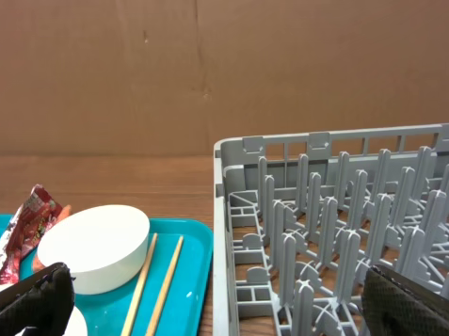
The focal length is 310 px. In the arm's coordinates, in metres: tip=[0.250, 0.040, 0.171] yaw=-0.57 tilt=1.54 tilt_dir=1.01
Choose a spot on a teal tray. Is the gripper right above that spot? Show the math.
Teal tray: at (103, 307)
Where the gripper would land: below the image
Offset right in the image ≈ -0.129 m
Offset up in the image ≈ 0.142 m
Image right, in the arm's axes = (cos(yaw), sin(yaw)) = (cos(-0.57), sin(-0.57)) = (0.842, -0.540)
Image up, in the arm's axes = (-sin(yaw), cos(yaw)) = (0.540, 0.842)
Move = offset right · image right + offset up · image up = -0.129 · (0.842, -0.540) + 0.142 · (0.540, 0.842) = (-0.032, 0.189) m
New position = tip + move = (0.250, 0.040) + (-0.032, 0.189) = (0.218, 0.229) m
Length of the move = √((-0.032)² + 0.189²) = 0.192 m
Lined up (within 0.02 m)? 0.192 ≥ 0.02, so no
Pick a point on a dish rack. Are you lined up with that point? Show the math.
Dish rack: at (402, 201)
Where the gripper would land: below the image
Offset right in the image ≈ 0.212 m
Offset up in the image ≈ 0.243 m
Image right, in the arm's axes = (cos(yaw), sin(yaw)) = (cos(-0.57), sin(-0.57)) = (0.842, -0.540)
Image up, in the arm's axes = (-sin(yaw), cos(yaw)) = (0.540, 0.842)
Move = offset right · image right + offset up · image up = 0.212 · (0.842, -0.540) + 0.243 · (0.540, 0.842) = (0.310, 0.090) m
New position = tip + move = (0.250, 0.040) + (0.310, 0.090) = (0.560, 0.130) m
Length of the move = √(0.310² + 0.090²) = 0.323 m
Lined up (within 0.02 m)? 0.323 ≥ 0.02, so no
